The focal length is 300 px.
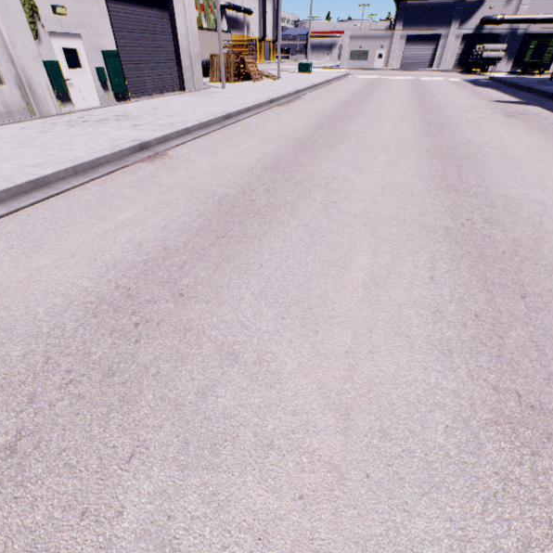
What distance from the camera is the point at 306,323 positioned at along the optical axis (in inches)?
116

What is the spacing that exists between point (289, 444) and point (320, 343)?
95 cm

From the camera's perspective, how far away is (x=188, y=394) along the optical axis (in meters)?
2.29

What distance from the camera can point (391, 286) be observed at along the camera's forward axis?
11.3ft

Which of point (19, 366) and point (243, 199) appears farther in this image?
point (243, 199)

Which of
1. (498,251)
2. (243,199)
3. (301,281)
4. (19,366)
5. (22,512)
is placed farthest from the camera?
(243,199)

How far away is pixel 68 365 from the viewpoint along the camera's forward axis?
8.13ft

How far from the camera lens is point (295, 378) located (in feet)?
7.99

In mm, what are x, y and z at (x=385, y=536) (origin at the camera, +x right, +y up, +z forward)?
(600, -1438, 1646)

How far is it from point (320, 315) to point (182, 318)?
1.39m

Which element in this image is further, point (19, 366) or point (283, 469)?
point (19, 366)

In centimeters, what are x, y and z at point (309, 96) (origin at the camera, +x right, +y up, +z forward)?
(204, 1131, 1873)

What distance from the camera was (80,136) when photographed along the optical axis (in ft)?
26.2

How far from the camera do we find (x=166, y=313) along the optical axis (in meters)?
3.01

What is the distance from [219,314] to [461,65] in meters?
64.0

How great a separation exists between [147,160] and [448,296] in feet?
23.2

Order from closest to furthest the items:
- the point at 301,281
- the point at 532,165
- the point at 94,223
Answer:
the point at 301,281 < the point at 94,223 < the point at 532,165

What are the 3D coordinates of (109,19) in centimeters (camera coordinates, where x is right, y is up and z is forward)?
(-724, 1111, 1272)

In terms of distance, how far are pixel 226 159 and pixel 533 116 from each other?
47.4 feet

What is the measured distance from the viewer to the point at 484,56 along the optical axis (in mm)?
38008

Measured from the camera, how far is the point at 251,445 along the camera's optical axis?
2003 millimetres

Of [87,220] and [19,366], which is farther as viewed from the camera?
[87,220]

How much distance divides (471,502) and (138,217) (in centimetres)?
504
